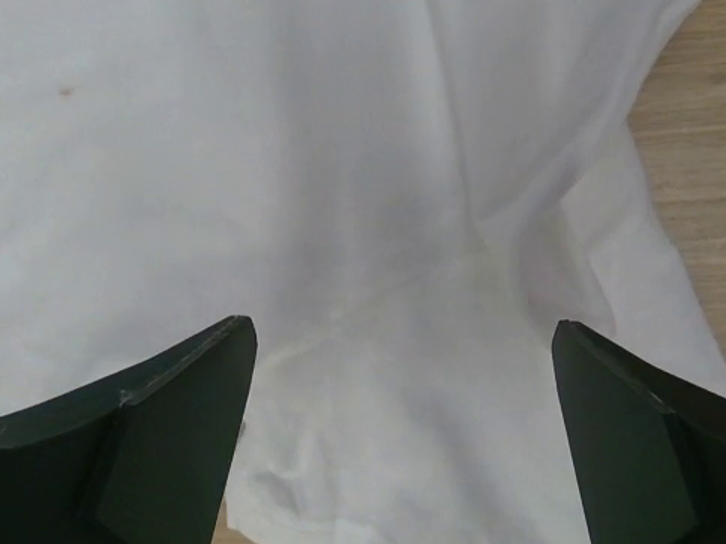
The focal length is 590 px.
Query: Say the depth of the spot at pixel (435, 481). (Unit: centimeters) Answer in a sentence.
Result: The spot at pixel (435, 481) has a depth from the camera of 21.9 cm.
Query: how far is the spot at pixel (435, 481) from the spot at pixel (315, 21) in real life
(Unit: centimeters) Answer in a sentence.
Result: The spot at pixel (315, 21) and the spot at pixel (435, 481) sit about 16.7 cm from each other.
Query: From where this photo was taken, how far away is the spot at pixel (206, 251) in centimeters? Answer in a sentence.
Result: In camera coordinates, the spot at pixel (206, 251) has a depth of 21.5 cm.
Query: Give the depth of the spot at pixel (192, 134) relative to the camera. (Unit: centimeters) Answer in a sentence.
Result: The camera sees the spot at pixel (192, 134) at a depth of 20.5 cm.
